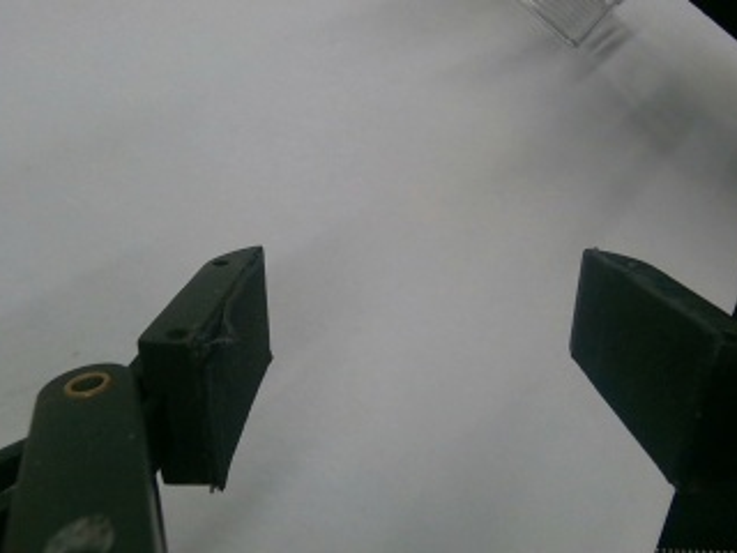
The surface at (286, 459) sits 6 in from the camera.
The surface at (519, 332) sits 8 in from the camera.
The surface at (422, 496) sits 6 in from the camera.
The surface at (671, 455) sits 3 in from the camera.
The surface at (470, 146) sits 10 in from the camera.
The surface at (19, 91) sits 7 in from the camera.
